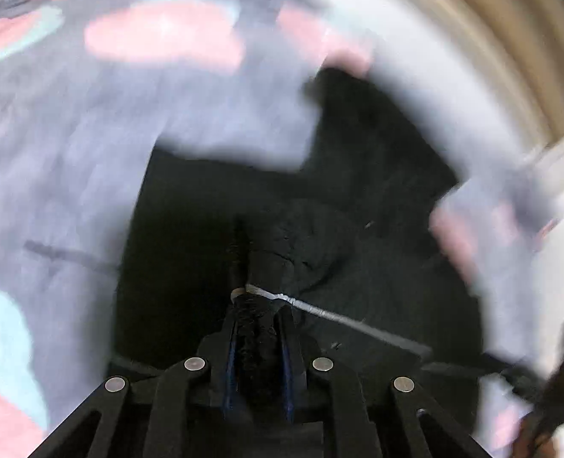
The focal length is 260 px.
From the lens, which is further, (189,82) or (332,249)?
(189,82)

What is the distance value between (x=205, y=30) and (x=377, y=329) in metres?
0.418

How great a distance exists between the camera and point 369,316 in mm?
183

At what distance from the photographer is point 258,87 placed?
0.942ft

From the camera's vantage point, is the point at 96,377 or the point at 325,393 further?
the point at 96,377

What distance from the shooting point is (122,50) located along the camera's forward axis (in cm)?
21.5

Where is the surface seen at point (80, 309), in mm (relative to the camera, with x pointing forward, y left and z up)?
(132, 134, -52)

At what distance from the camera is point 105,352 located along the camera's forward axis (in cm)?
13.0

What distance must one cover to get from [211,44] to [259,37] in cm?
9.8

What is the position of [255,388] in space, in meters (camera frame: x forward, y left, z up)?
(0.085, 0.009, -0.059)

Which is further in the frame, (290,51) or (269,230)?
(290,51)

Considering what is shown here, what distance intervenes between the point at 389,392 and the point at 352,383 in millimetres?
12

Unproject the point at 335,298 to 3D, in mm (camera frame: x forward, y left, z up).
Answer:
(175, -37, -48)

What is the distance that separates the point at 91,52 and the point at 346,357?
398 millimetres

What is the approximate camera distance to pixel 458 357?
221mm

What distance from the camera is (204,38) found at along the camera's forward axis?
0.280 meters

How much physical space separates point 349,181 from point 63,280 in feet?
0.794

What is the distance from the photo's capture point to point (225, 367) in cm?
7.1

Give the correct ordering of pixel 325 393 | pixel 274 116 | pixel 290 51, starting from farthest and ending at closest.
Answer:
pixel 290 51 > pixel 274 116 > pixel 325 393

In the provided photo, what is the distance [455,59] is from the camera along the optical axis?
461 mm

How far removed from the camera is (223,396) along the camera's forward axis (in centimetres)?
6.0

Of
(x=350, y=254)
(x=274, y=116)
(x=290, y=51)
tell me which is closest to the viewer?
(x=350, y=254)

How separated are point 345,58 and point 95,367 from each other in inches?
22.53
